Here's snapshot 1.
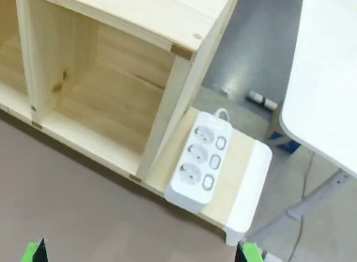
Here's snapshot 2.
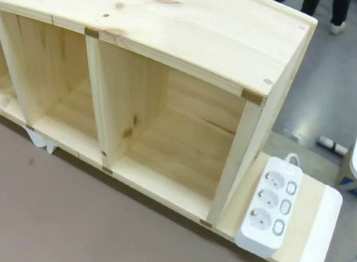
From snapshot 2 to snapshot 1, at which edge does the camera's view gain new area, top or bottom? Bottom.
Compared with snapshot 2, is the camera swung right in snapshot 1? Yes.
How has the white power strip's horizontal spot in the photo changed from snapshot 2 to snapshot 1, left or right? Left.
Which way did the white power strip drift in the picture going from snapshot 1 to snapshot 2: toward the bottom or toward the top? Toward the bottom.
